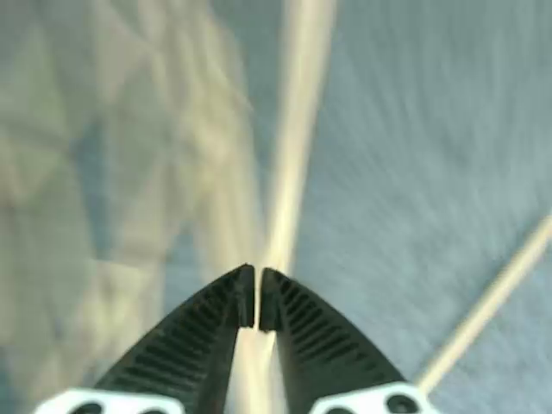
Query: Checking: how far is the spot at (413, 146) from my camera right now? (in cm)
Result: 20.7
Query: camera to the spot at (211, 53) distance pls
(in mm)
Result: 209
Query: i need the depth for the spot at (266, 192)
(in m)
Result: 0.209
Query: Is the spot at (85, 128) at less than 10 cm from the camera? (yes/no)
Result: No.
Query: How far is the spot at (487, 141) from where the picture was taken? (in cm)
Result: 20.6
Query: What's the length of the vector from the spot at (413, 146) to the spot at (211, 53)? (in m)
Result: 0.119
